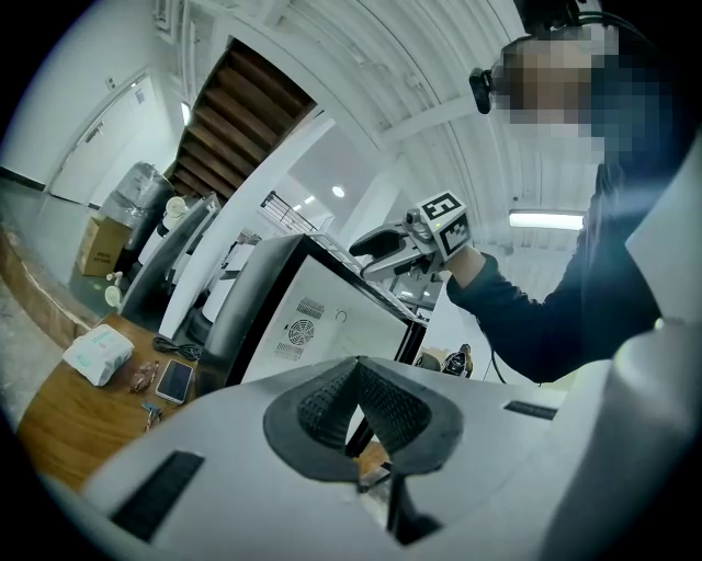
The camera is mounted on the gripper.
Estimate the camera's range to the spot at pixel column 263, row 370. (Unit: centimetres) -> approximately 40.9 centimetres
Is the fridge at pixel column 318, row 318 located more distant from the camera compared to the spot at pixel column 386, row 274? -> yes
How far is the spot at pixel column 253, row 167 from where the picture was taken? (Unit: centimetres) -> approximately 182.5 centimetres
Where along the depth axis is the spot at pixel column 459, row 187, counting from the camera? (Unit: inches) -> approximately 63.1 inches
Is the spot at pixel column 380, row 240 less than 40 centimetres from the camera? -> yes
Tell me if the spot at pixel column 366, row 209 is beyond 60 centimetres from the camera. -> yes
